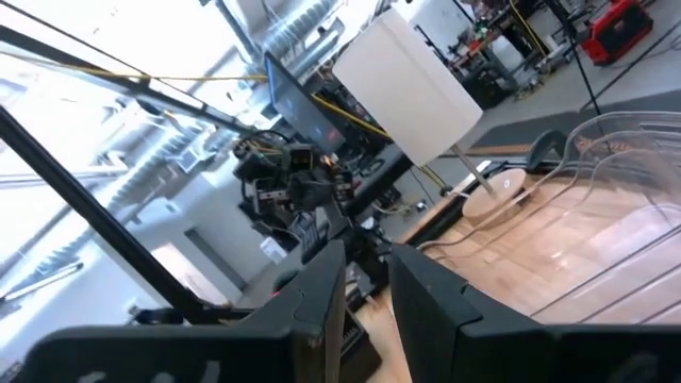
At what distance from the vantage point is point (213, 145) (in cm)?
544.3

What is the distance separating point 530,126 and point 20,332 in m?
5.626

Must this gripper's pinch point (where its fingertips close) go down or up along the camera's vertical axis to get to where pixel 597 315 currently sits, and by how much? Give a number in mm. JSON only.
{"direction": "down", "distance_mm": 104}

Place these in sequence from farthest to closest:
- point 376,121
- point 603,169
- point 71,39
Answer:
point 71,39 → point 376,121 → point 603,169

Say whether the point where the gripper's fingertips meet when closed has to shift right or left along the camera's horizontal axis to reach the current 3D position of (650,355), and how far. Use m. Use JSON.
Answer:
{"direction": "right", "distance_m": 0.022}

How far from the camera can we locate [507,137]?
355.9cm

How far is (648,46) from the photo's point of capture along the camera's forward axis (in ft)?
9.271

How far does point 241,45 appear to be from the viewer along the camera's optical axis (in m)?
4.949

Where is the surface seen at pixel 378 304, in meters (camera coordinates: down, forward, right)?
(0.233, 0.718, 0.082)

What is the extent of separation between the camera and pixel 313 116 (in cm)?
126.7

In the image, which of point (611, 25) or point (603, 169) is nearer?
point (603, 169)

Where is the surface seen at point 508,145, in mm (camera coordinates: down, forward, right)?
(-476, 3366, 1668)

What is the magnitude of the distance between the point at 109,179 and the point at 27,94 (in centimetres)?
166.9

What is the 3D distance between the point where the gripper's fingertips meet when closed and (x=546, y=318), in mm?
377

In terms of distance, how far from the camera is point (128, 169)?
15.499 ft

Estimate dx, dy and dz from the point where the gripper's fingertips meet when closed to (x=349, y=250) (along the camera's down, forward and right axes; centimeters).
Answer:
(10.7, 64.5, 1.3)

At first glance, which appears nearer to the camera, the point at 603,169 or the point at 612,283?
the point at 612,283

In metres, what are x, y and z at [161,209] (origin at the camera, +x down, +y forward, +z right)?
(0.233, 5.117, -2.663)

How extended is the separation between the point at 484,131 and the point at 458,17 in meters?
1.566

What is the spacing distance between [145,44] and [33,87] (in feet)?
3.980

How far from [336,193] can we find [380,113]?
16.9 cm

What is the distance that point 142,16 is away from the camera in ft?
12.028

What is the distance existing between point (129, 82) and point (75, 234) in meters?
1.841

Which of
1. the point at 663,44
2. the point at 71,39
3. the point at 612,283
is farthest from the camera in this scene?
the point at 71,39

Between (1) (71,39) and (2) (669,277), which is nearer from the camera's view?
(2) (669,277)

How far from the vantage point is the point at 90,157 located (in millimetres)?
4221

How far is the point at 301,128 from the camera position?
1412 mm
